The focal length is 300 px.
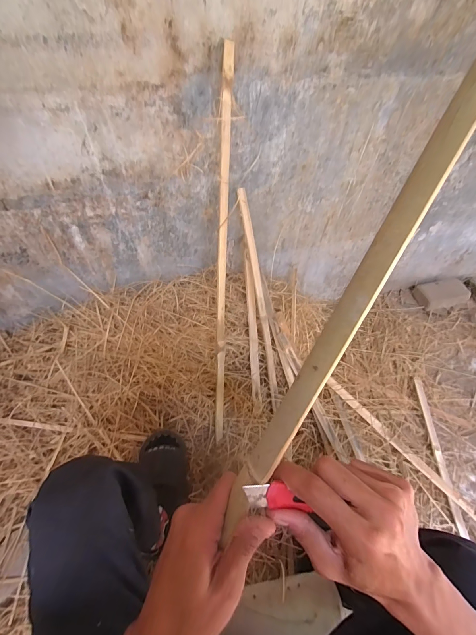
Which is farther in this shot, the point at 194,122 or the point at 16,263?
the point at 16,263

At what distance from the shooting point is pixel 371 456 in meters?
0.895

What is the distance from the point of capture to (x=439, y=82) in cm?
68.6

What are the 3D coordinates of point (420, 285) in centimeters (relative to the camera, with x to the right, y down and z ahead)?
(76.8, -13.5, 128.2)

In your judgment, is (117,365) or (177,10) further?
(117,365)

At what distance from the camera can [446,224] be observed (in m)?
1.043

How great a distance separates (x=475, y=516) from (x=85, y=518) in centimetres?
95.8

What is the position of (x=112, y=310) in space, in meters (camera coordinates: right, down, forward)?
(-0.364, -0.021, 0.883)

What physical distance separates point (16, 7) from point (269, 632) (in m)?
1.085

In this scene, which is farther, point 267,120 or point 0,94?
point 267,120

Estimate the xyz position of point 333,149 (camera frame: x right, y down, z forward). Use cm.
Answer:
(23.8, -42.1, 76.2)

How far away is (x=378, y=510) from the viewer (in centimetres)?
22.9

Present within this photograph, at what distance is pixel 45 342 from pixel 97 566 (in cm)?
76.8

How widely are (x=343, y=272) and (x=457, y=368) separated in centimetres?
53.6

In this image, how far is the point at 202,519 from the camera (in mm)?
251

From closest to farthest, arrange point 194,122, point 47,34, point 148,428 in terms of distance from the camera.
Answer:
point 47,34 → point 194,122 → point 148,428

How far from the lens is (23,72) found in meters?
0.531

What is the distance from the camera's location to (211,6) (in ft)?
1.687

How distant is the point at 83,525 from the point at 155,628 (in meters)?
0.192

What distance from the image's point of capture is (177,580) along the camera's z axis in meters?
0.234

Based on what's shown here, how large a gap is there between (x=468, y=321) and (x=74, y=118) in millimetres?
1443

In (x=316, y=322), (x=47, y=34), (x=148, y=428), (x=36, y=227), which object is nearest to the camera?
(x=47, y=34)

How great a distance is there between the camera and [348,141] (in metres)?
0.755
